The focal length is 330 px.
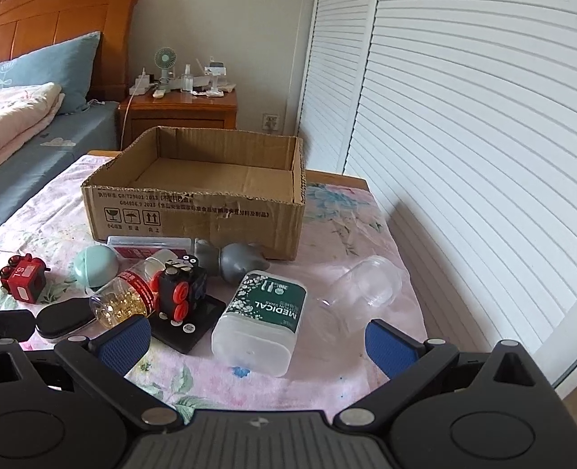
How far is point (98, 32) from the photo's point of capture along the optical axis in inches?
43.09

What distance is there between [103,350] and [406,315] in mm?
316

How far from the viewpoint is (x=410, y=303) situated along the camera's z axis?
358 mm

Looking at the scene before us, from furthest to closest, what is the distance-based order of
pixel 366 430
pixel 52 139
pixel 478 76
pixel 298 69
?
pixel 298 69 → pixel 52 139 → pixel 478 76 → pixel 366 430

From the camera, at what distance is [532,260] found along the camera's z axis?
338 millimetres

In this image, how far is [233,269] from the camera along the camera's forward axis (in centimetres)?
31.4

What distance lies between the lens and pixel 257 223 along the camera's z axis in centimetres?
35.2

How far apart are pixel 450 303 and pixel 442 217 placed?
144mm

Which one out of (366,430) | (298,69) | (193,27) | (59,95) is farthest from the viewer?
(298,69)

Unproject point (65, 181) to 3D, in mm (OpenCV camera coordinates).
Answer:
(-380, -95, 478)

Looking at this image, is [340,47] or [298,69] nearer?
[340,47]

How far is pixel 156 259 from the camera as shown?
30.0cm

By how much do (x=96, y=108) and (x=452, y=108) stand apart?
4.148ft

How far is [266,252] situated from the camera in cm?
37.3

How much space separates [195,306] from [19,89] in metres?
1.310

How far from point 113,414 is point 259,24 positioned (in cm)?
170.3

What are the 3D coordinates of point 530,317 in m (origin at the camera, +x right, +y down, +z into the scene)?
(0.308, 0.100, 0.332)

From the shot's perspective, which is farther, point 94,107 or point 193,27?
point 193,27

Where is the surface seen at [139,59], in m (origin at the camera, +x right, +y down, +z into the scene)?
(-0.696, -0.851, 1.342)

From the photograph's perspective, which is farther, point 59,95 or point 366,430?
point 59,95

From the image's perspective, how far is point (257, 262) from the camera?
0.319m

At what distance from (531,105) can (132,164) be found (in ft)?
1.857

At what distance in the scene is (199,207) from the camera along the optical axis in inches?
13.38
